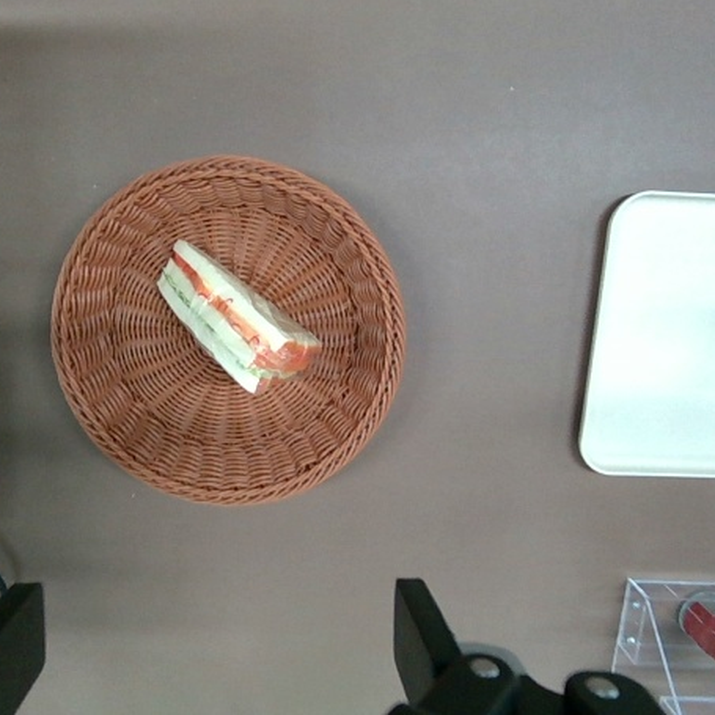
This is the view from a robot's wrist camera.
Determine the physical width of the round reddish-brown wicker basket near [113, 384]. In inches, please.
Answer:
11.6 in
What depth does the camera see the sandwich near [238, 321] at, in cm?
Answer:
45.7 cm
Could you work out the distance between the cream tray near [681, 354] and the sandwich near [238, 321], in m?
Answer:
0.423 m
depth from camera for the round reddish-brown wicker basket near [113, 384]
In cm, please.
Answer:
54.9 cm
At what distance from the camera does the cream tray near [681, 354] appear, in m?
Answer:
0.573 m
